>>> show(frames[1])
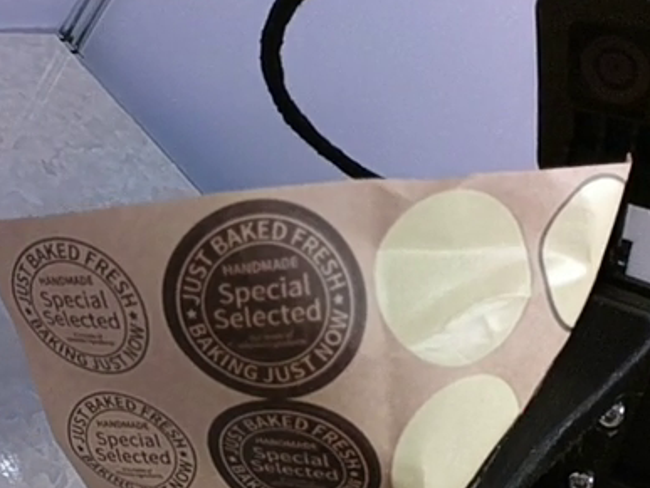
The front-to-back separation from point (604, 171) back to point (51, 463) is 0.242 m.
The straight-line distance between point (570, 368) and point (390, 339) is 0.053 m.
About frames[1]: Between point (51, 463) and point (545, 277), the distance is 0.344 m.
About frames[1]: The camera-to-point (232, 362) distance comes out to 0.080 m.
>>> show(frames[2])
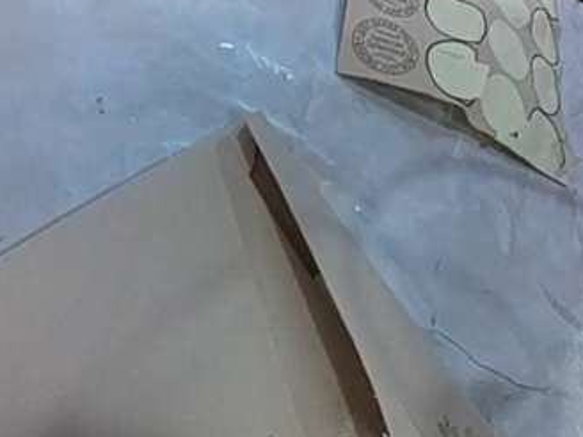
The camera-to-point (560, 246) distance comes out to 0.226 m.
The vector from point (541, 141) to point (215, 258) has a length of 0.151 m.
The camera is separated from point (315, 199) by 0.180 m.
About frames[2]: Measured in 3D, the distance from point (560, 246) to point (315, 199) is 0.108 m.
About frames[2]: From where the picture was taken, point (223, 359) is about 0.150 m away.
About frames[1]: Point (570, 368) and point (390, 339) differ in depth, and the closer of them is point (390, 339).
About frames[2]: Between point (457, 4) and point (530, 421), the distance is 0.158 m.
